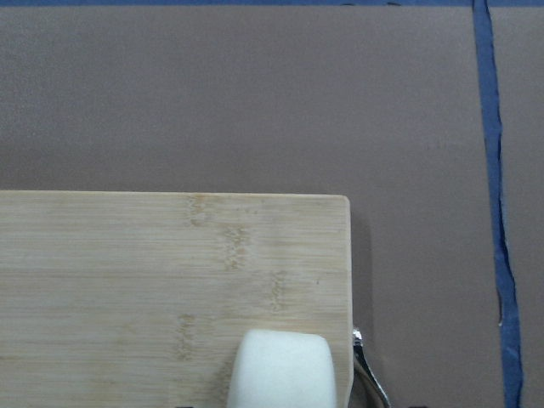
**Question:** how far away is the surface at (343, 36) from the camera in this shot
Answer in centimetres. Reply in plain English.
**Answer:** From where the picture was taken, the surface at (343, 36) is about 20.9 centimetres away.

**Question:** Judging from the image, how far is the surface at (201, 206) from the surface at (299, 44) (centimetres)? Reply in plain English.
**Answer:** The surface at (299, 44) lies at a distance from the surface at (201, 206) of about 10.2 centimetres.

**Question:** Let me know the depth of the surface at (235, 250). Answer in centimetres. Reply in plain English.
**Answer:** The surface at (235, 250) appears at a camera distance of 17.5 centimetres.

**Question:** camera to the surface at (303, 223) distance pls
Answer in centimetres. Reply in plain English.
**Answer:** The surface at (303, 223) appears at a camera distance of 17.7 centimetres.

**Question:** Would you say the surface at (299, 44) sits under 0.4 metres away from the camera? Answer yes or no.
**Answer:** Yes

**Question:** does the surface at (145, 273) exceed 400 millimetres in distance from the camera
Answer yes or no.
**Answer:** No

